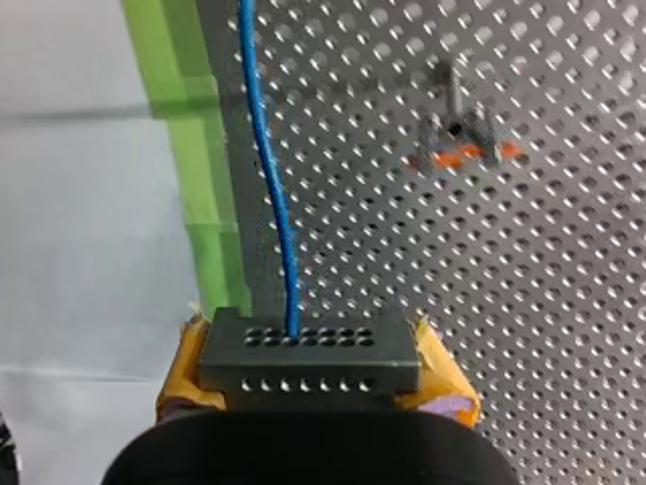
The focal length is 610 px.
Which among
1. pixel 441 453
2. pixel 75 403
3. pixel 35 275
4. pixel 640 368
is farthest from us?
pixel 75 403

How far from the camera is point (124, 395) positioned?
55.8 cm

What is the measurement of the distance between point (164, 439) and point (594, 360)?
433 mm

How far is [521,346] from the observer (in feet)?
1.504

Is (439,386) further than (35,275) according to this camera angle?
No

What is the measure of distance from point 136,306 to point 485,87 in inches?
12.71

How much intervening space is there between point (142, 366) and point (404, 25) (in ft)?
1.181

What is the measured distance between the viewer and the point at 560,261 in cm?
42.3

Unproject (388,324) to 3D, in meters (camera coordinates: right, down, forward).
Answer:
(0.014, 0.018, 0.134)

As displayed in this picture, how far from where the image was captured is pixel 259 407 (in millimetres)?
123

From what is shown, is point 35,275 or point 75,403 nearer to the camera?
point 35,275

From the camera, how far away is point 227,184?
1.441 feet

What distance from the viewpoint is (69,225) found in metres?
0.483

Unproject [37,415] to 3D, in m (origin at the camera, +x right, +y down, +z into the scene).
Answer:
(-0.292, 0.176, 0.608)

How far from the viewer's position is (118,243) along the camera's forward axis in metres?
0.482

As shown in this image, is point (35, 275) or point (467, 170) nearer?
point (467, 170)

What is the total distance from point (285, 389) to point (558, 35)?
1.040ft

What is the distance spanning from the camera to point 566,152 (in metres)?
0.390

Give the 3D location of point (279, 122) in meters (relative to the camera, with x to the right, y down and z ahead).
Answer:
(-0.029, -0.081, 0.412)

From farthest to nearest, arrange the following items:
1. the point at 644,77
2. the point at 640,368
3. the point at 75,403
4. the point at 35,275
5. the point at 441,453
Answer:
the point at 75,403
the point at 35,275
the point at 640,368
the point at 644,77
the point at 441,453

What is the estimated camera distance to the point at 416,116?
397 millimetres

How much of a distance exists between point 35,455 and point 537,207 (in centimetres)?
55.8

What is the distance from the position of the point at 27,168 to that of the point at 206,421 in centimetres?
44.2
